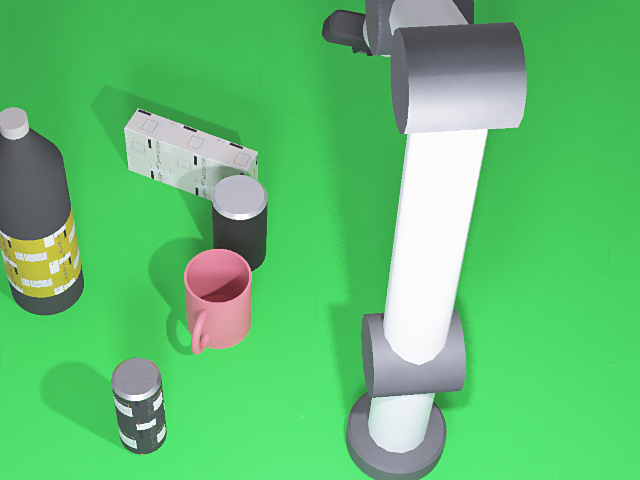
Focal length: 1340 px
Q1. In this picture, how far from the camera is the box at x=184, y=154 in meters? Return JSON.
A1. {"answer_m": 1.67}

Q2. the camera and the can at x=241, y=218 less than 2 m apart? Return JSON.
A2. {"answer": true}

Q3. what is distance of the mug at x=218, y=285 to the camera
[meters] Return JSON.
A3. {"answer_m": 1.62}

Q4. What is the true 3D distance from the bottle at x=36, y=220 to the mug at x=218, y=285 in meters? Return JSON.
A4. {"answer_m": 0.26}

